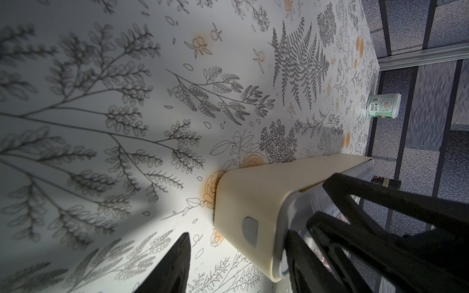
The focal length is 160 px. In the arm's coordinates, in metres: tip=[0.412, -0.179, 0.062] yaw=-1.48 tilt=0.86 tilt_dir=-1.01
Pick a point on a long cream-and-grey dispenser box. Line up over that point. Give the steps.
Long cream-and-grey dispenser box: at (253, 203)
Going straight down, the gripper lands at: (199, 213)
Gap right in the picture: about 0.012 m
Gap up in the picture: about 0.016 m
Picture right, in the arm's axes = (cos(yaw), sin(yaw)) = (cos(-1.48), sin(-1.48)) = (0.091, -0.996)
Picture up, in the arm's axes = (-sin(yaw), cos(yaw)) = (0.996, 0.091)
Move = gap right * picture right + gap up * picture up = 0.012 * (0.091, -0.996) + 0.016 * (0.996, 0.091) = (0.017, -0.010) m
Target = tip + move = (0.412, -0.179) + (0.017, -0.010) = (0.429, -0.189) m
Length of the move = sqrt(0.017^2 + (-0.010)^2) = 0.01972 m
Lined up to begin with (within 0.02 m)? 0.01972 < 0.02, so yes
